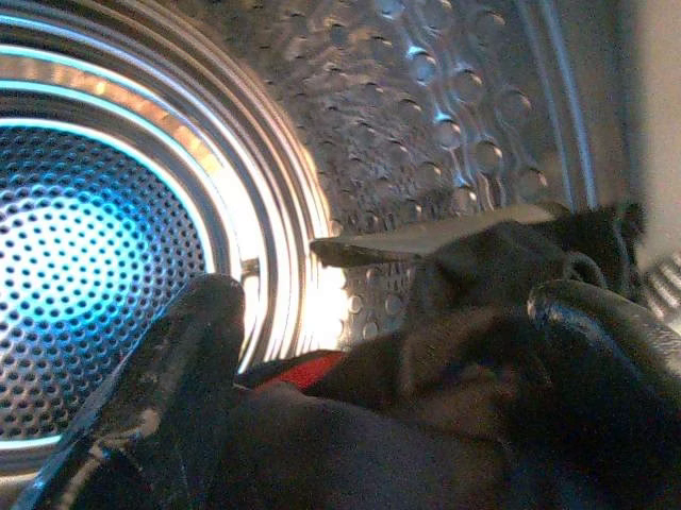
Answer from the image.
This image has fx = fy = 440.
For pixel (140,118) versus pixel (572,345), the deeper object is pixel (140,118).
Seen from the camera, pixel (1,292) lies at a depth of 42 centimetres.
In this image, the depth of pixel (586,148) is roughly 27 centimetres.
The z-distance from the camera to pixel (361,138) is 46 centimetres.
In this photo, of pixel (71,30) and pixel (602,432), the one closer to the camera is pixel (602,432).
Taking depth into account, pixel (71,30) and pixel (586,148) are 44 centimetres apart.
